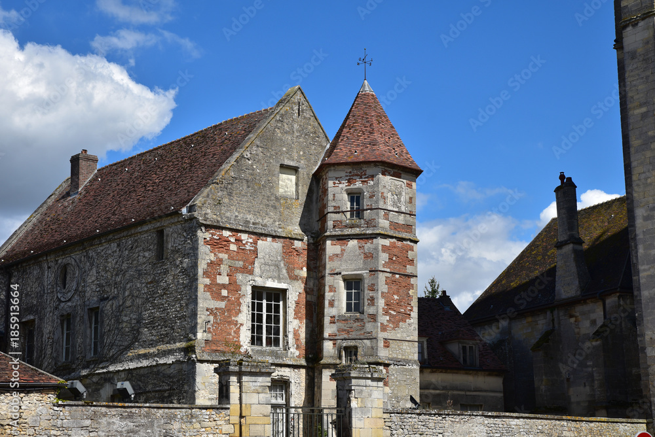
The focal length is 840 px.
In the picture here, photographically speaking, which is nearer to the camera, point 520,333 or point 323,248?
point 323,248

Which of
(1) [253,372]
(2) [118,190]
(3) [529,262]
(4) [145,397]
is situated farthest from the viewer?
(3) [529,262]

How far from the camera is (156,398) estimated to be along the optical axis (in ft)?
79.0

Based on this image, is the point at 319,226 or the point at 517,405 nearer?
the point at 319,226

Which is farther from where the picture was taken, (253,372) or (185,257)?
(185,257)

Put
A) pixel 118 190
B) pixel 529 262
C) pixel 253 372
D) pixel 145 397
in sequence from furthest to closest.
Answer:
pixel 529 262 → pixel 118 190 → pixel 145 397 → pixel 253 372

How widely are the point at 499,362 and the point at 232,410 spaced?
17014 millimetres

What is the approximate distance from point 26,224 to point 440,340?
1715 cm

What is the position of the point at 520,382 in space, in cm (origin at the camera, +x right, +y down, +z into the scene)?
(761, 647, 3328)

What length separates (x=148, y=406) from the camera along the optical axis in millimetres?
16500

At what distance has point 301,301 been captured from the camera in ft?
84.4

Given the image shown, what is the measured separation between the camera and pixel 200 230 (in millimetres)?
24375

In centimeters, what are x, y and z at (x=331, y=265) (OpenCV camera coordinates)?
(13, 142, 2552)

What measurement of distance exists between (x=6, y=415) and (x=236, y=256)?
10.0 metres

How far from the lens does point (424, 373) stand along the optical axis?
2969 cm

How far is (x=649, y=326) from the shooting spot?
25734 mm

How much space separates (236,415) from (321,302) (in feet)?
29.1

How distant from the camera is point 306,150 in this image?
27.2 metres

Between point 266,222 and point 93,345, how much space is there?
7.14 m

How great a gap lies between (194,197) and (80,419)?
390 inches

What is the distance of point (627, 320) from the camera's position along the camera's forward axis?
95.0 ft

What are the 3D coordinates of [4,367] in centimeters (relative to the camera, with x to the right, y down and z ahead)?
(-633, 292, 1655)

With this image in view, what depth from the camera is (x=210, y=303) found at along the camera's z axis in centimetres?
2394
